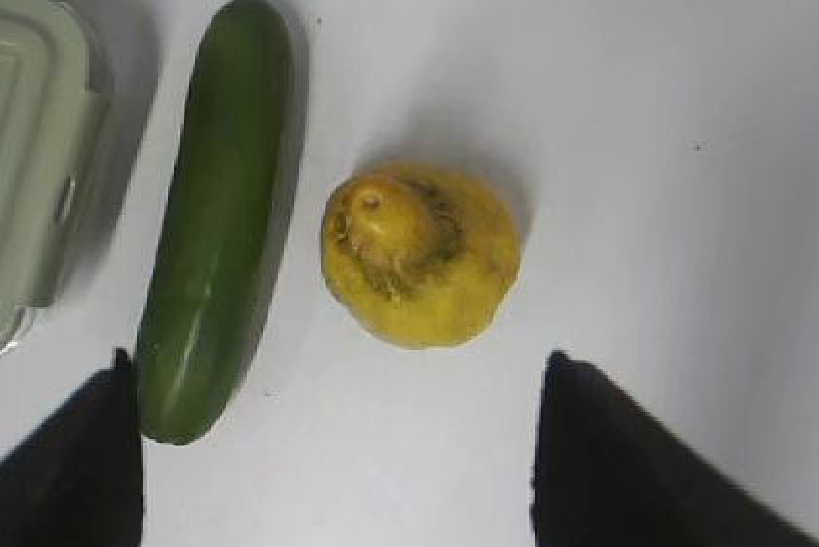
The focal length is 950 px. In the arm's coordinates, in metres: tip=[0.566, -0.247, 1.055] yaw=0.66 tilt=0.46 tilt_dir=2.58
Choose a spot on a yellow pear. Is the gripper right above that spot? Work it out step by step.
Yellow pear: at (416, 238)
Where the gripper would land: (427, 304)
Offset right in the image ≈ -0.003 m
Offset up in the image ≈ 0.022 m
Image right, in the arm's axes = (cos(yaw), sin(yaw)) = (cos(0.66), sin(0.66)) = (0.790, 0.613)
Image up, in the arm's axes = (-sin(yaw), cos(yaw)) = (-0.613, 0.790)
Move = offset right * image right + offset up * image up = -0.003 * (0.790, 0.613) + 0.022 * (-0.613, 0.790) = (-0.016, 0.016) m
New position = tip + move = (0.566, -0.247) + (-0.016, 0.016) = (0.550, -0.231) m
Distance to move = sqrt((-0.016)^2 + 0.016^2) = 0.023 m
Lined up (within 0.02 m)? 0.023 >= 0.02, so no
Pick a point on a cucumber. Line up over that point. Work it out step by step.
Cucumber: at (201, 310)
Where the gripper would land: (427, 304)
Offset right in the image ≈ -0.087 m
Offset up in the image ≈ -0.005 m
Image right, in the arm's axes = (cos(yaw), sin(yaw)) = (cos(0.66), sin(0.66)) = (0.790, 0.613)
Image up, in the arm's axes = (-sin(yaw), cos(yaw)) = (-0.613, 0.790)
Move = offset right * image right + offset up * image up = -0.087 * (0.790, 0.613) + (-0.005) * (-0.613, 0.790) = (-0.066, -0.057) m
New position = tip + move = (0.566, -0.247) + (-0.066, -0.057) = (0.500, -0.304) m
Distance to move = sqrt((-0.066)^2 + (-0.057)^2) = 0.087 m
Lined up to begin with (within 0.02 m)? 0.087 >= 0.02, so no
